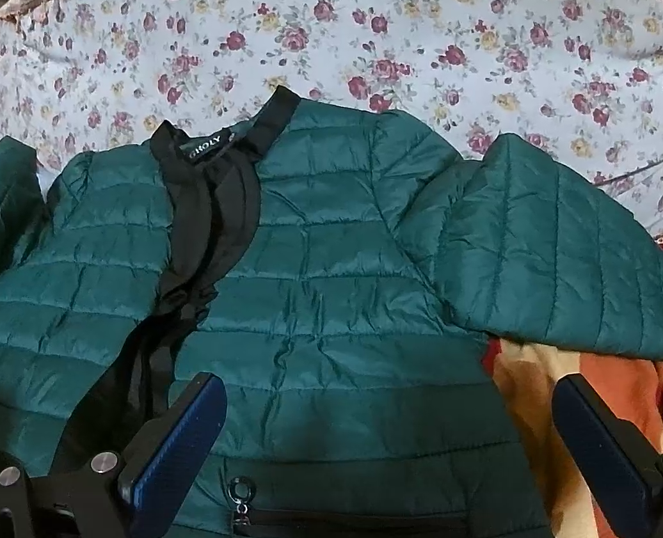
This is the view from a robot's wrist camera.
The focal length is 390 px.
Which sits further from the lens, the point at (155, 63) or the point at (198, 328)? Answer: Of the point at (198, 328) and the point at (155, 63), the one with the larger depth is the point at (155, 63).
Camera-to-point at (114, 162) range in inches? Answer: The point at (114, 162) has a depth from the camera of 15.5 inches.
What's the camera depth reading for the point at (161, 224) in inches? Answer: Seen from the camera, the point at (161, 224) lies at a depth of 13.8 inches.
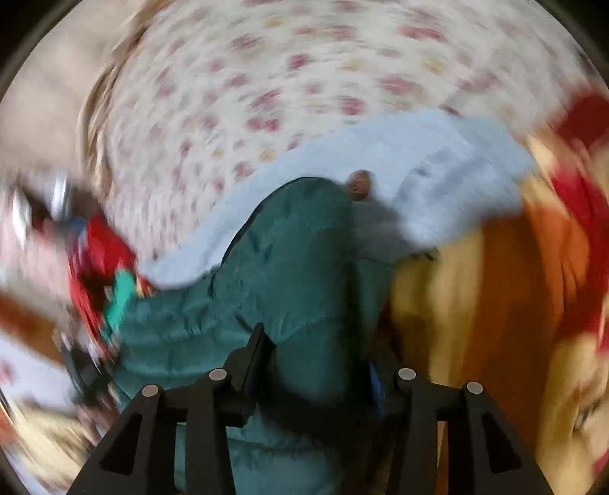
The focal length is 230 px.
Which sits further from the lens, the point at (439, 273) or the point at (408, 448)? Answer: Of the point at (408, 448) and the point at (439, 273), the one with the larger depth is the point at (439, 273).
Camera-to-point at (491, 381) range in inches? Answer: The point at (491, 381) has a depth from the camera of 4.2 inches.
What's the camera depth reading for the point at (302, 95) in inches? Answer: Seen from the camera, the point at (302, 95) lies at a depth of 10.2 inches.
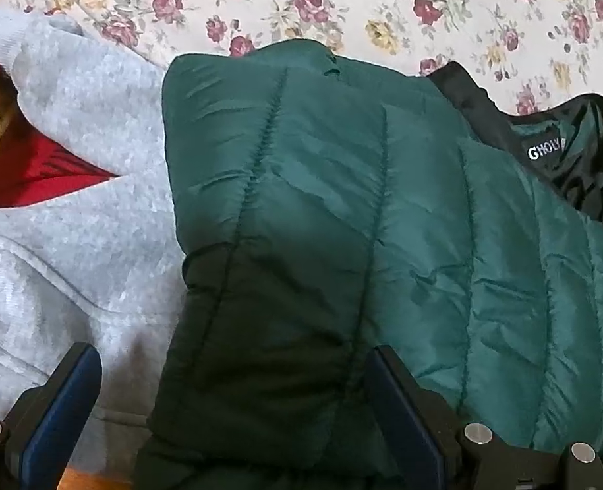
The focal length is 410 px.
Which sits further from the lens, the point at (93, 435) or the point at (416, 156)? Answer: Of the point at (416, 156) and the point at (93, 435), the one with the larger depth is the point at (416, 156).
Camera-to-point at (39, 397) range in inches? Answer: The point at (39, 397) has a depth from the camera of 2.9 inches.
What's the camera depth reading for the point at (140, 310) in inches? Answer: Seen from the camera, the point at (140, 310) lies at a depth of 6.7 inches.
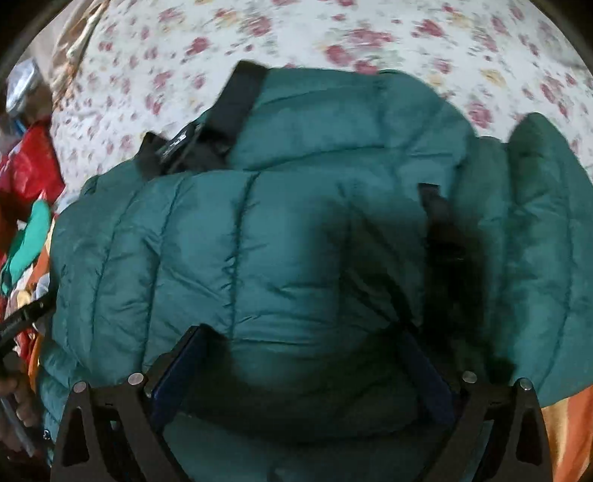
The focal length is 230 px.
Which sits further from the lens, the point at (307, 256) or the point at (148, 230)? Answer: Of the point at (148, 230) and the point at (307, 256), the one with the larger depth is the point at (148, 230).
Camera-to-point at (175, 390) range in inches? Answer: The point at (175, 390) has a depth from the camera of 2.6 inches.
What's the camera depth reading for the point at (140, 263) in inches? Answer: Seen from the camera, the point at (140, 263) lies at a depth of 4.5 inches.
